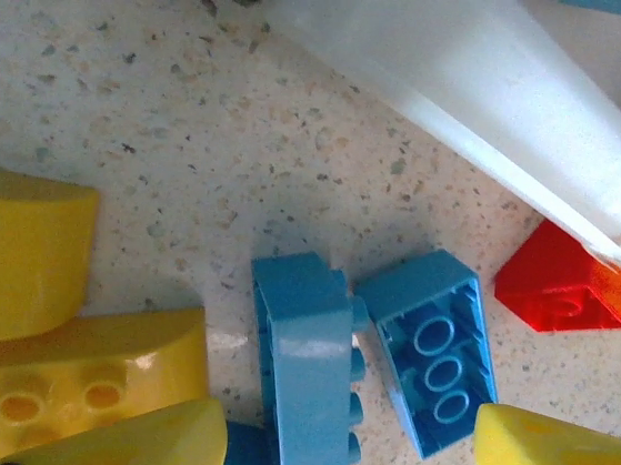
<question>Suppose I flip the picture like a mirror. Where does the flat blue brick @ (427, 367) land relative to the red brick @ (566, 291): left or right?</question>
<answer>right</answer>
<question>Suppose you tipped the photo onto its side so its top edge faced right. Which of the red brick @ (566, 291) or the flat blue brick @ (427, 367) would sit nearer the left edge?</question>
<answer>the flat blue brick</answer>
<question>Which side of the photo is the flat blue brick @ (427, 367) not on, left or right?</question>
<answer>left</answer>
